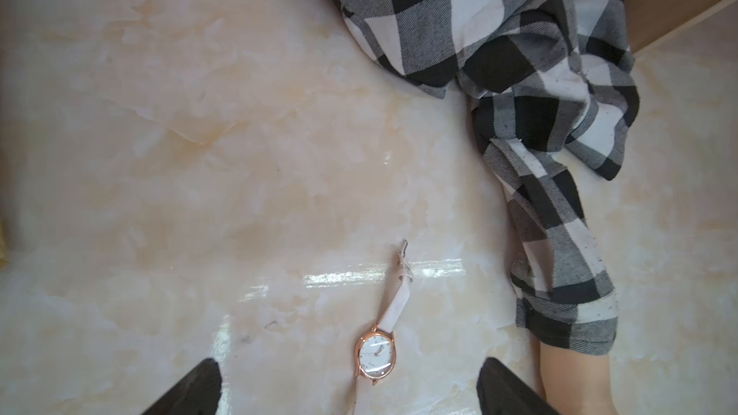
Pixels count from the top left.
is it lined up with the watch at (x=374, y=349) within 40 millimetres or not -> No.
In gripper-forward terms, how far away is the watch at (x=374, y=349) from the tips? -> 0.08 metres.
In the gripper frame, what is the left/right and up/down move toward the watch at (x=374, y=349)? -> Right by 0.02 metres and down by 0.08 metres.
